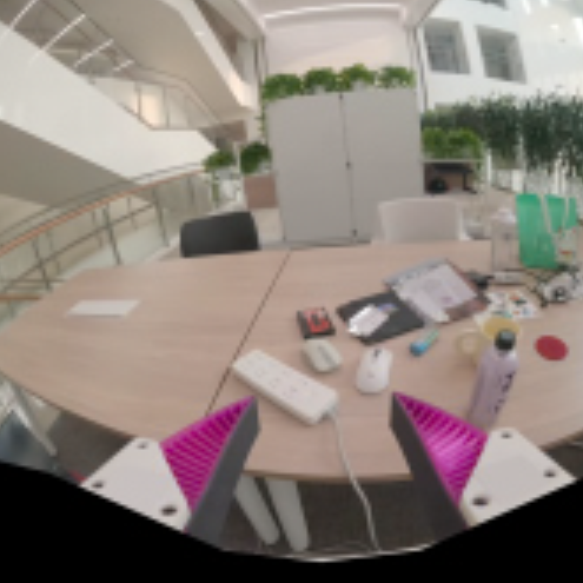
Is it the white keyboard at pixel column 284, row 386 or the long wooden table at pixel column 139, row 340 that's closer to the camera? white keyboard
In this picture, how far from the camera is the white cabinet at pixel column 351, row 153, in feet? 9.5
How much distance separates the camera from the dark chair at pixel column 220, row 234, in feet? 5.7
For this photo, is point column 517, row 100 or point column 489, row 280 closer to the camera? point column 489, row 280
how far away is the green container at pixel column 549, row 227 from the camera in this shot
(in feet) 2.5
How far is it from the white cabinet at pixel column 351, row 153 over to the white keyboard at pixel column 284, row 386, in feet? 9.5
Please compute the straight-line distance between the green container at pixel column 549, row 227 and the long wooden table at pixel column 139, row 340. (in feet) 4.5
